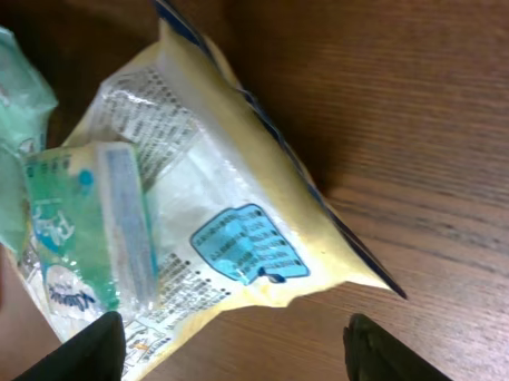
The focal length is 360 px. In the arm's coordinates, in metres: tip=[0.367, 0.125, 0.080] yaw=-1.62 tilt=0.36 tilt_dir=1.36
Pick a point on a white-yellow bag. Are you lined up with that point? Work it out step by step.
White-yellow bag: at (256, 246)
Where the gripper would land: (274, 253)
Offset right in the image ≈ -0.008 m
Offset up in the image ≈ 0.000 m
Image right, in the arm's axes = (cos(yaw), sin(yaw)) = (cos(-1.62), sin(-1.62)) = (-0.049, -0.999)
Image up, in the arm's axes = (-sin(yaw), cos(yaw)) = (0.999, -0.049)
Move = offset right * image right + offset up * image up = -0.008 * (-0.049, -0.999) + 0.000 * (0.999, -0.049) = (0.000, 0.008) m
New position = tip + move = (0.367, 0.125) + (0.000, 0.008) = (0.367, 0.133) m
Distance to move = sqrt(0.000^2 + 0.008^2) = 0.008 m
Lined up (within 0.02 m)? 0.008 < 0.02, so yes
